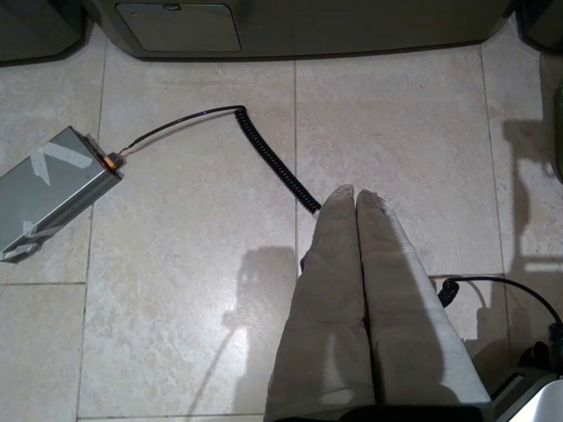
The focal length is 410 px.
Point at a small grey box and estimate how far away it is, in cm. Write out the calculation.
Location: (20, 210)
Endpoints: (16, 166), (62, 226)
Span in pixels = √((62 - 16)² + (226 - 166)²) = 76 px
True span ≈ 11.0 cm
Distance = focal length · true span / span in pixels = 410 · 11.0 / 76 = 59.3 cm
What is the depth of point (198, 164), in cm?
68.2
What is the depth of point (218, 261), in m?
0.656
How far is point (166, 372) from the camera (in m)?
0.628
